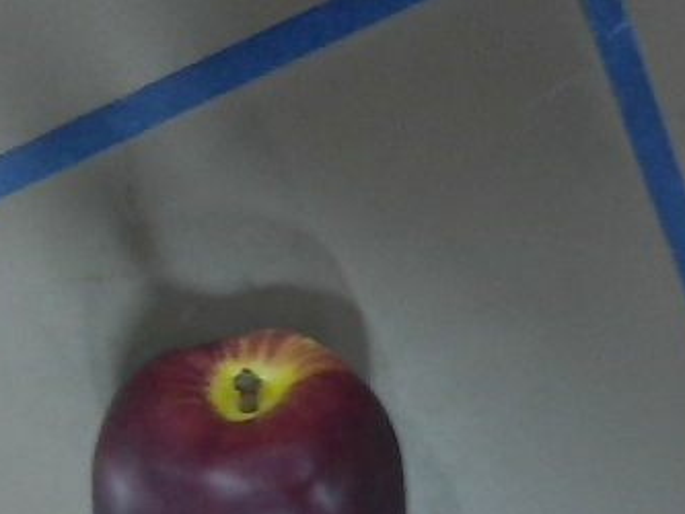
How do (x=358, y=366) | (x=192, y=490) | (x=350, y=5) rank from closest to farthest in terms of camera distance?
(x=192, y=490) → (x=350, y=5) → (x=358, y=366)

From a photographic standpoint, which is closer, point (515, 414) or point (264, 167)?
point (264, 167)

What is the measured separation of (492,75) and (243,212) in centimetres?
7.4

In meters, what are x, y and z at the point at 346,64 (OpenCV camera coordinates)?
(0.001, -0.049, 0.245)

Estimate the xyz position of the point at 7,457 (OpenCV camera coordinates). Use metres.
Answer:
(-0.094, 0.056, 0.262)

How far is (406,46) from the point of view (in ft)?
0.806

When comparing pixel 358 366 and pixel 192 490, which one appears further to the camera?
pixel 358 366

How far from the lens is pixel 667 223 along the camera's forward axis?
0.262 meters

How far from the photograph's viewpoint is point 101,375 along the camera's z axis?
0.850 ft

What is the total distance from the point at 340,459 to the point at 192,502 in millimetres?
34

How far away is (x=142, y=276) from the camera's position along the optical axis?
0.832 feet

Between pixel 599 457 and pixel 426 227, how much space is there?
88mm

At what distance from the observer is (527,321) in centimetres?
26.7

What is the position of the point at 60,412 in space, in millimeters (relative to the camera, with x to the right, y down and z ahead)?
(-78, 43, 261)

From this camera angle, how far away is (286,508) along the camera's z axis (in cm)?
20.3

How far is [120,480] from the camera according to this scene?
0.684 feet

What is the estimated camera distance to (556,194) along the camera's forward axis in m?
0.259

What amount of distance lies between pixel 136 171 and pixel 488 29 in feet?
0.318

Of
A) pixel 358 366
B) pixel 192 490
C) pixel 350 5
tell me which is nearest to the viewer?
pixel 192 490

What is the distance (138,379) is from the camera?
227 mm

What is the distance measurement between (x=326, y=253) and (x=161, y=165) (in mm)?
49

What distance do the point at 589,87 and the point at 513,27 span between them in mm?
26
